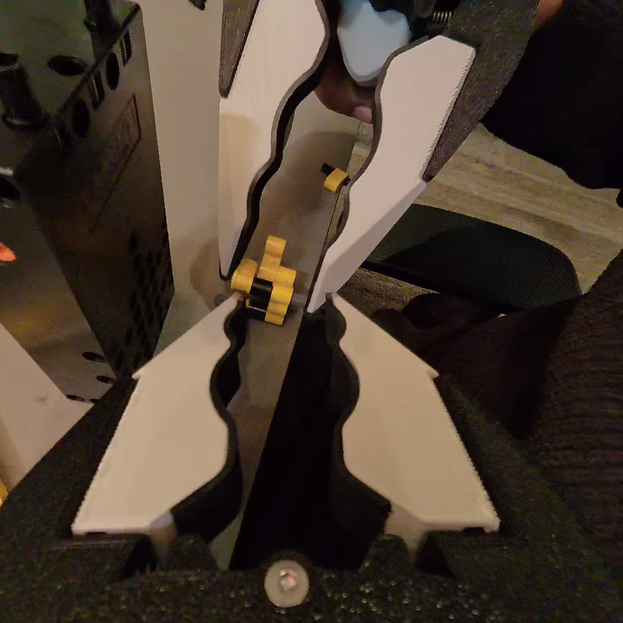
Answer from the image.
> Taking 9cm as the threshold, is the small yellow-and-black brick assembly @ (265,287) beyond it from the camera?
Yes.
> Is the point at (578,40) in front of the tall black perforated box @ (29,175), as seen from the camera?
No.
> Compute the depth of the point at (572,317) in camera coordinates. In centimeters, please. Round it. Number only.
19
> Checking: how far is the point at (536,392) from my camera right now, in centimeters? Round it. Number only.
18
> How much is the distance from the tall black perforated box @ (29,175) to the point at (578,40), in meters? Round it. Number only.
0.27
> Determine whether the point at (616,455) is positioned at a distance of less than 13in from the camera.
Yes.
